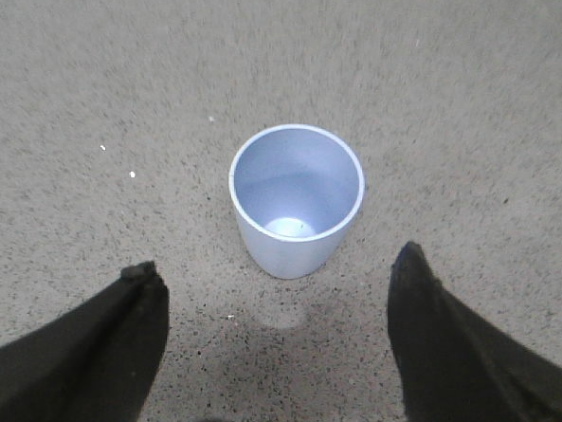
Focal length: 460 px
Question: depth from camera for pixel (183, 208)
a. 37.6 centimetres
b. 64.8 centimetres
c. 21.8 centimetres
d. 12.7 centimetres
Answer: a.

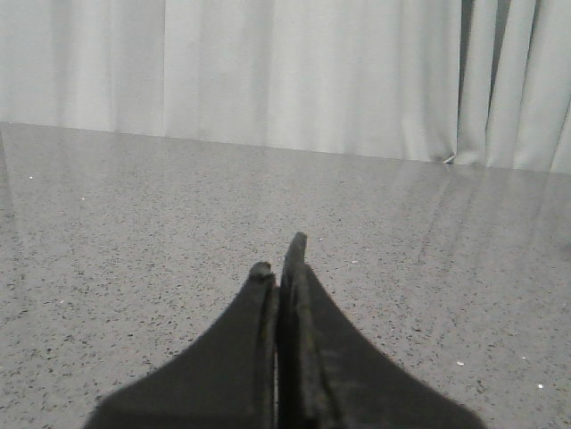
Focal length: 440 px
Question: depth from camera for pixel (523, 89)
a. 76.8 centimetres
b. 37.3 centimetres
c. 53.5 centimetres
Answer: a.

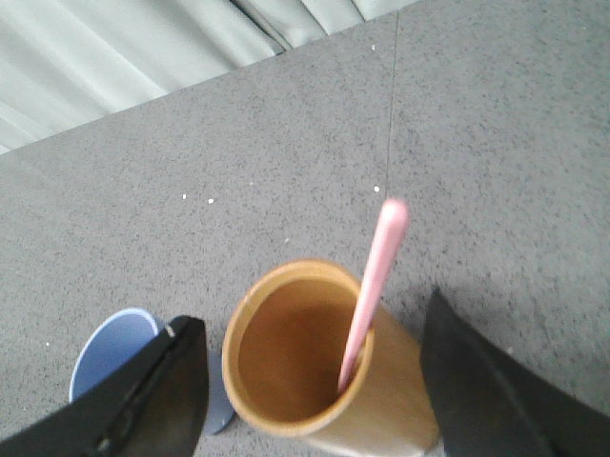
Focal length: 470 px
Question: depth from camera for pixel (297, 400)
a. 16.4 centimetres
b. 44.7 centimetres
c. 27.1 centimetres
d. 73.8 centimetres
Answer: c.

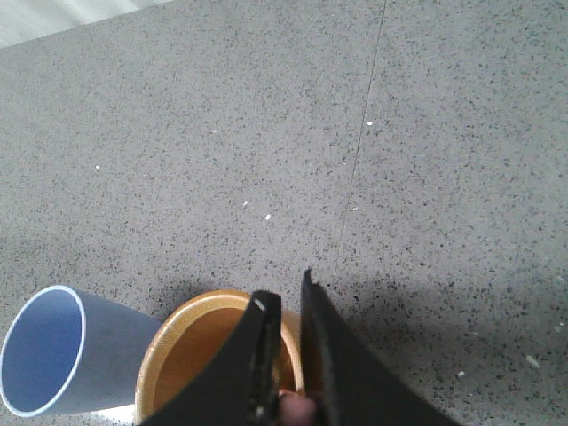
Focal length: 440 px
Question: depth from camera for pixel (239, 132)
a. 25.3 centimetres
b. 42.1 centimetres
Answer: b.

